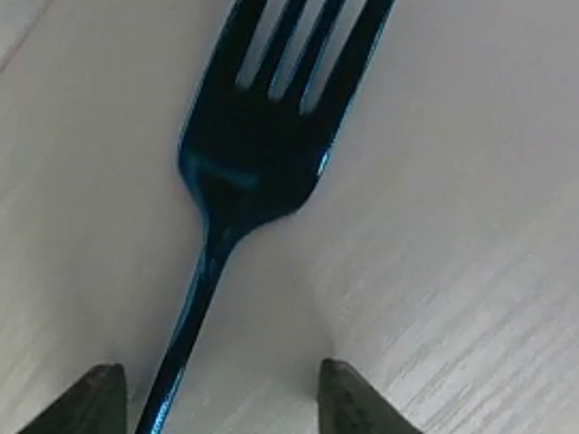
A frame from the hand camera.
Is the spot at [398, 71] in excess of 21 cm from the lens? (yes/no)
No.

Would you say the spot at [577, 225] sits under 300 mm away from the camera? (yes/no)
Yes.

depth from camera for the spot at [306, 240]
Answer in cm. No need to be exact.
14 cm.

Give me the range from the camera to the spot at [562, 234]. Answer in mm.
147 mm.

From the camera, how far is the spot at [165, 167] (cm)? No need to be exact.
14 cm.

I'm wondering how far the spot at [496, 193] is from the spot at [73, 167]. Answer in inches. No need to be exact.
3 in.

